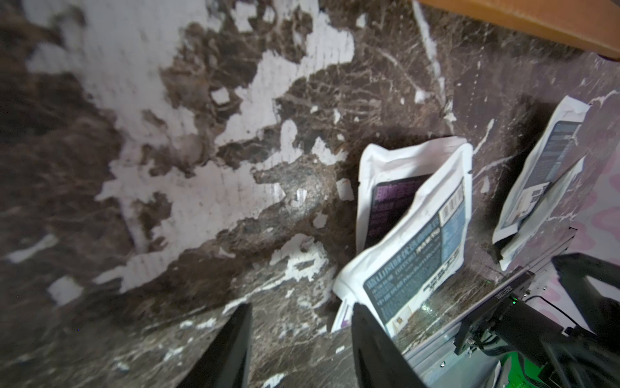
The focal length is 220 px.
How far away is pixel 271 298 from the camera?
0.369 feet

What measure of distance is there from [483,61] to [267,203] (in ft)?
0.463

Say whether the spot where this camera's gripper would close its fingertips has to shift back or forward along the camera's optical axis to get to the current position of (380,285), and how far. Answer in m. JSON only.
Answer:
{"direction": "forward", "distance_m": 0.017}

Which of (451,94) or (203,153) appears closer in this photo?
(203,153)

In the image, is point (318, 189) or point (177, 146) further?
point (318, 189)

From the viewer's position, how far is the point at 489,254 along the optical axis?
9.82 inches

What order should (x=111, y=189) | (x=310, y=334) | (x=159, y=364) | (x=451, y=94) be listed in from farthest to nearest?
(x=310, y=334) > (x=451, y=94) > (x=159, y=364) > (x=111, y=189)

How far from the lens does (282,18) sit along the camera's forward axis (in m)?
0.069

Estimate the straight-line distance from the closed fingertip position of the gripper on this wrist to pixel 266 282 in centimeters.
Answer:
2.4

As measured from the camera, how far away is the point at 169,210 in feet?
0.245

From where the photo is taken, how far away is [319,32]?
0.076 metres

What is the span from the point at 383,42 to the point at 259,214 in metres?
0.084

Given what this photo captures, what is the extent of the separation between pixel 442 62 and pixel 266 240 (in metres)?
0.119

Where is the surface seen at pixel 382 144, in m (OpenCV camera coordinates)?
(0.040, -0.023, 0.109)

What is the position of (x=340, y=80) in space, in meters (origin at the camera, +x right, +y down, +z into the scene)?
(0.015, -0.042, 0.086)

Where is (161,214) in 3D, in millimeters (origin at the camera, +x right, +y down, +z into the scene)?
(-48, 7, 74)

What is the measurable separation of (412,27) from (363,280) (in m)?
0.108

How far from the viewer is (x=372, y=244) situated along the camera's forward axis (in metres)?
0.117

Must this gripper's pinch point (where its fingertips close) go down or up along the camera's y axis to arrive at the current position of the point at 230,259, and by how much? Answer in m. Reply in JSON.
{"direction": "up", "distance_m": 0.024}

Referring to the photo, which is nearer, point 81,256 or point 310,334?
point 81,256

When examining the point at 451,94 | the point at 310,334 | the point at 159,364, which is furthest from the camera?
the point at 310,334

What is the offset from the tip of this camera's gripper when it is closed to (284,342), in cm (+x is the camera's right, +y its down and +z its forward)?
(-1.1, 3.5, 3.7)

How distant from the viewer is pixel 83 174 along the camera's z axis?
0.061 meters

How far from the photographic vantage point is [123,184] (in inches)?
2.60

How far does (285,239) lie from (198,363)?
0.172 feet

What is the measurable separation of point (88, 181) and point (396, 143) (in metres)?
0.124

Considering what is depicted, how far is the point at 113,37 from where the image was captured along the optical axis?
5.4cm
